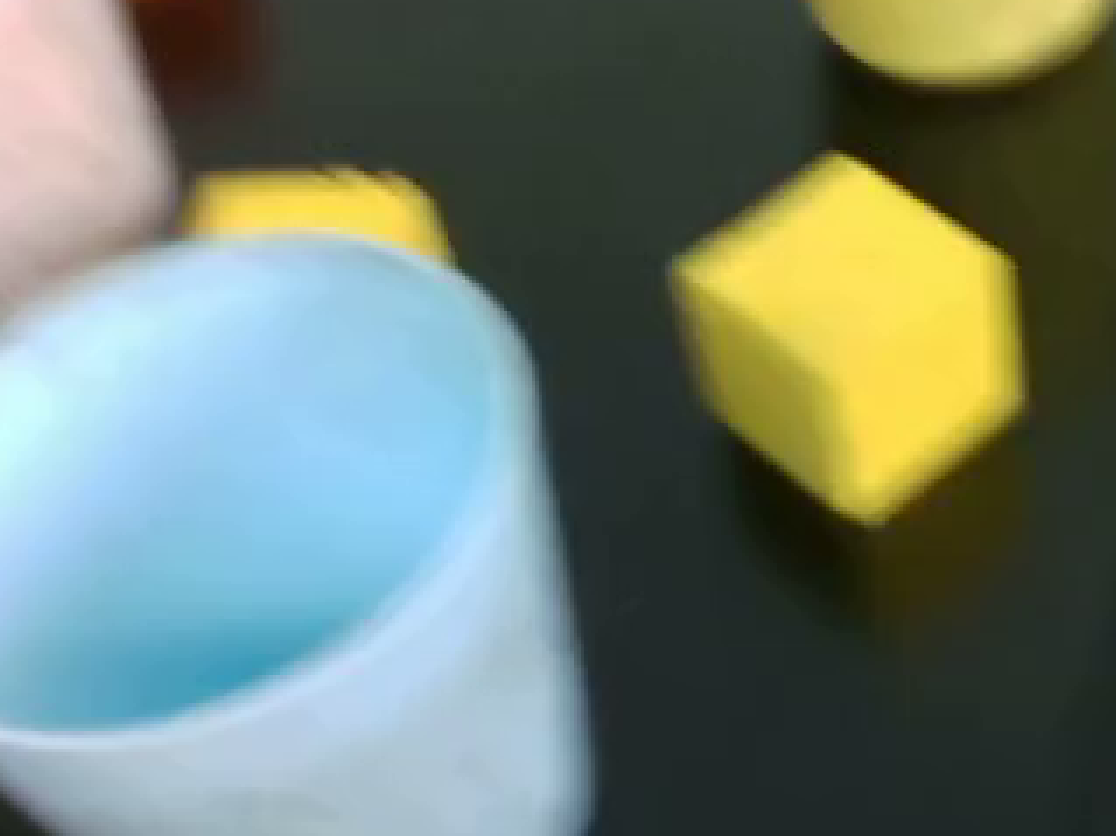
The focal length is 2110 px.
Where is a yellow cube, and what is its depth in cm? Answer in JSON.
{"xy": [848, 320], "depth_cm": 30.0}
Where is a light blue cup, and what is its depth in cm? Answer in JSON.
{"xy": [211, 564], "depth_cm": 28.1}
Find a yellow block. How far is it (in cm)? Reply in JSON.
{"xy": [243, 201], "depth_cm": 35.0}
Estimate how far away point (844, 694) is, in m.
0.291
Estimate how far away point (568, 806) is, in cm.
27.6
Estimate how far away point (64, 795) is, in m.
0.223
